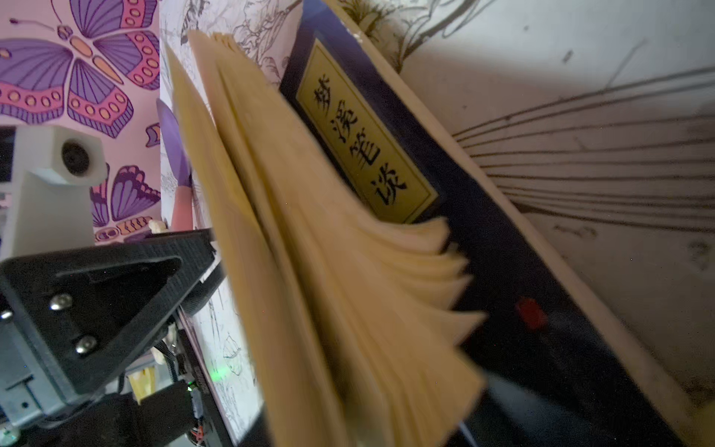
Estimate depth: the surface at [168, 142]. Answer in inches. 13.0 inches
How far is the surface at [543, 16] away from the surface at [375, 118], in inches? 2.3 inches
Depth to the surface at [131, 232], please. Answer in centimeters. 49.6 centimeters
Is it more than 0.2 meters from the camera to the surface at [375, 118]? No
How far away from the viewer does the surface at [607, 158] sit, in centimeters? 7.0 centimeters
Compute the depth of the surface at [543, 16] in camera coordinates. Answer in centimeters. 7.6 centimeters
